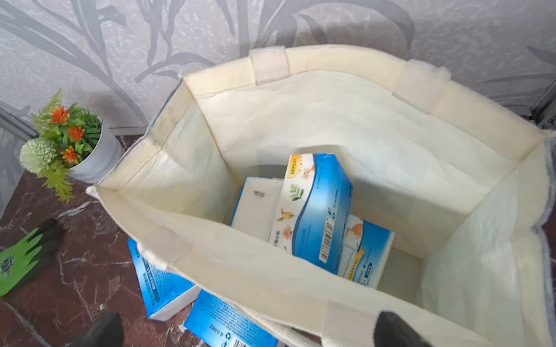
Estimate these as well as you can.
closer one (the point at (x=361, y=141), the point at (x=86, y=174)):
The point at (x=361, y=141).
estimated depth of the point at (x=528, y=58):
482 mm.
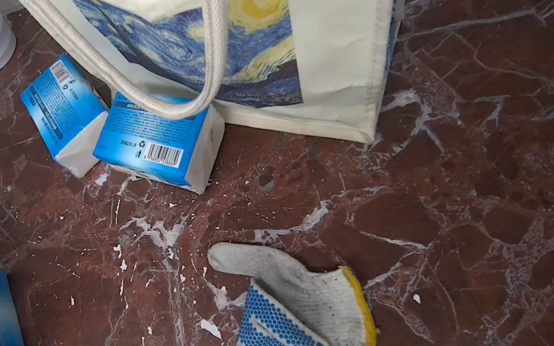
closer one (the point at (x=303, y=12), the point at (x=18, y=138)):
The point at (x=303, y=12).
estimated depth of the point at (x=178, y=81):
369 mm.
